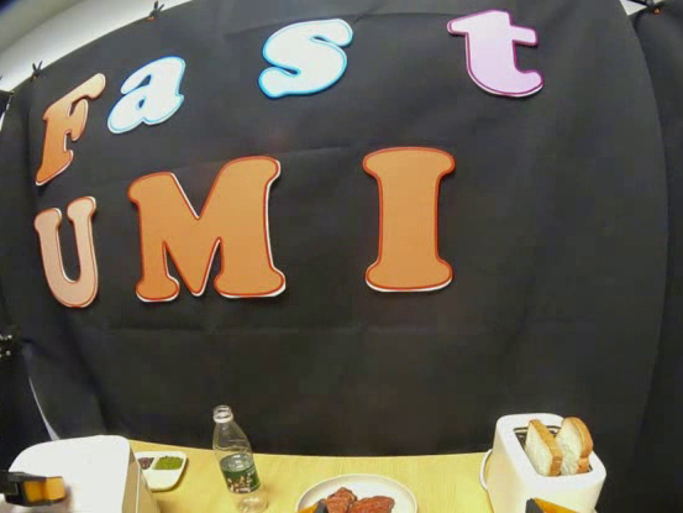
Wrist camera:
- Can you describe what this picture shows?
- A wooden table holds a white toaster with bread in it, a clear bottle, a plate of brown food, a small divided dish and another white object, in front of a black backdrop with colourful letters reading "Fast UMI".
- For this image, is the camera closer to the small dish at (x=164, y=470) or not, when compared with the plastic bottle at (x=232, y=459)?
- nope
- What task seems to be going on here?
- It looks like a gripper is being used for a food preparation task, perhaps making breakfast.
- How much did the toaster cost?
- I can't tell the toaster's price from this photo.
